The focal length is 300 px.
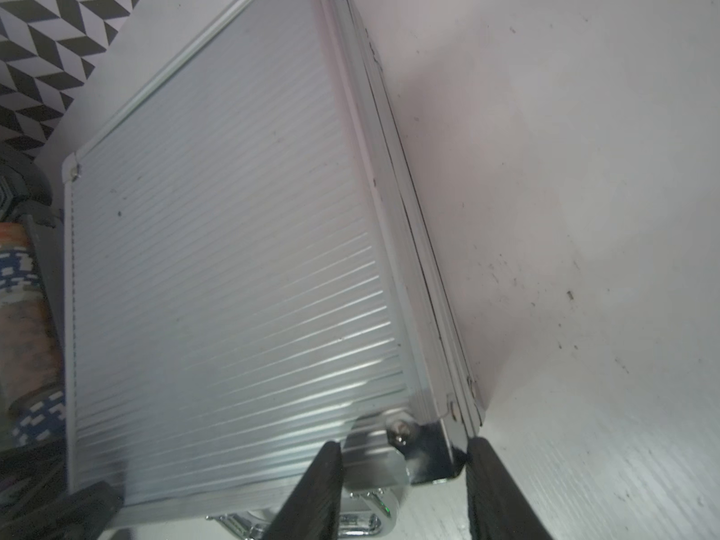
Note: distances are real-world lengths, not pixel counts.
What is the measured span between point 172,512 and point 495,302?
0.538 feet

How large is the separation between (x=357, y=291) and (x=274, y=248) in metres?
0.039

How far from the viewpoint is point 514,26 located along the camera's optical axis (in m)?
0.153

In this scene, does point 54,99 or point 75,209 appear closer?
point 75,209

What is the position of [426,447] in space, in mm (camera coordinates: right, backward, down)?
(19, -83, 46)

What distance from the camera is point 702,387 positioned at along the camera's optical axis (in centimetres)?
10.7

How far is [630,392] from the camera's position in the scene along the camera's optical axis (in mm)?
116

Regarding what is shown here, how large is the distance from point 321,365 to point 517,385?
91mm

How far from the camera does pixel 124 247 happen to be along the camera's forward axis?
0.163 metres

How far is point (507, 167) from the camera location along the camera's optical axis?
14.7 centimetres

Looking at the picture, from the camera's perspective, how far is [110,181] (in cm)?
17.7

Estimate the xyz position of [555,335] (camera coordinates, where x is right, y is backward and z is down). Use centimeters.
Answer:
(8.7, -13.0, 2.7)

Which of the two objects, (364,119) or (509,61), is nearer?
(364,119)

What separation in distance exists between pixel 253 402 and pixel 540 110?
0.581 feet

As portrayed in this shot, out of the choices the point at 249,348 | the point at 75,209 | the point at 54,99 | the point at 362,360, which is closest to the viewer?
the point at 362,360

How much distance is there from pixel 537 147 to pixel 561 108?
20 millimetres

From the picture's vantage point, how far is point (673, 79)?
123 mm

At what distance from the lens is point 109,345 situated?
0.160m

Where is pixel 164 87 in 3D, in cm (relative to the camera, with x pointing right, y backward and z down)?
(-10.2, -16.5, -8.9)

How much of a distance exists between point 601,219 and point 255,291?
0.493 ft

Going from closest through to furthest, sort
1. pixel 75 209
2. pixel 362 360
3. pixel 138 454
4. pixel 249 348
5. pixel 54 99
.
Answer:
pixel 362 360
pixel 249 348
pixel 138 454
pixel 75 209
pixel 54 99

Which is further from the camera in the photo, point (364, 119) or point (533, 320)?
point (533, 320)

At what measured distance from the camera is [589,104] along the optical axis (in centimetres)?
13.5
